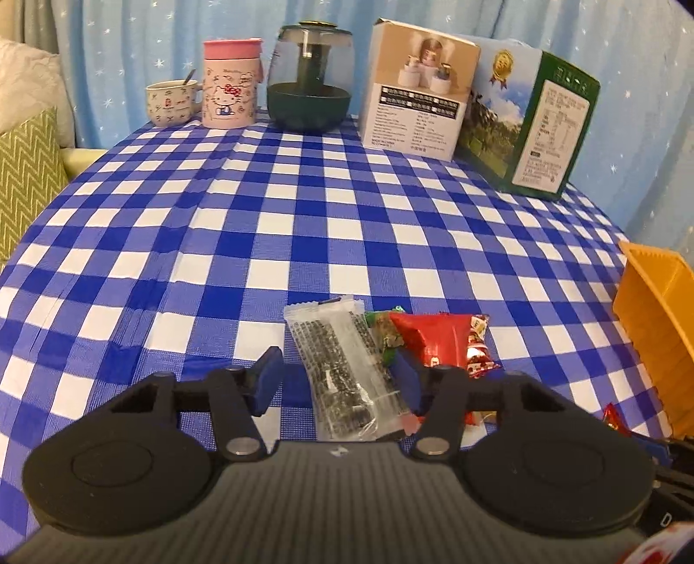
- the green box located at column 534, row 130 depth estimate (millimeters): 325
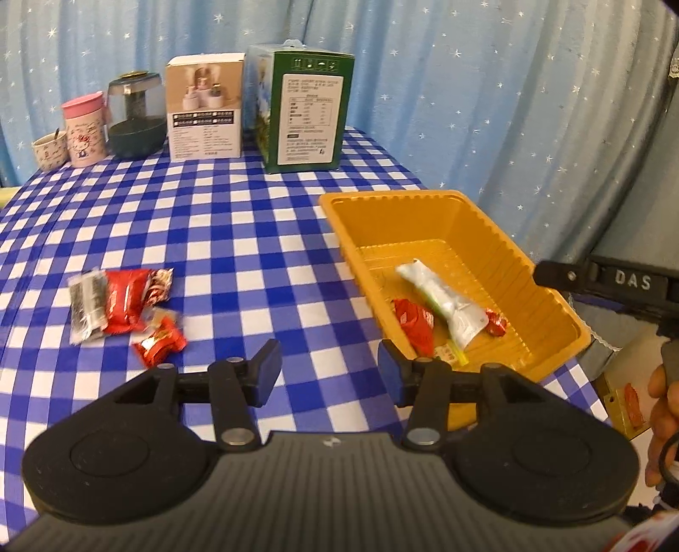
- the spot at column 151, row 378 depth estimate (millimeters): 82
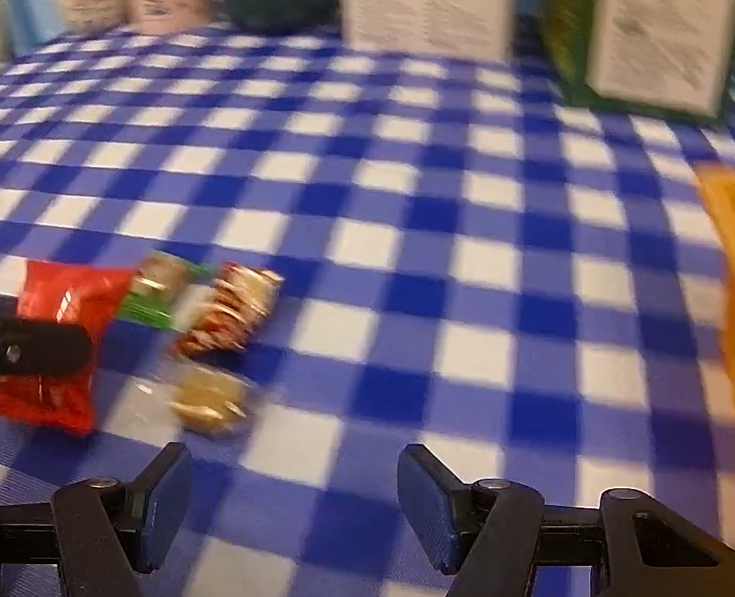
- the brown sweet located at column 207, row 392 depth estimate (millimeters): 202
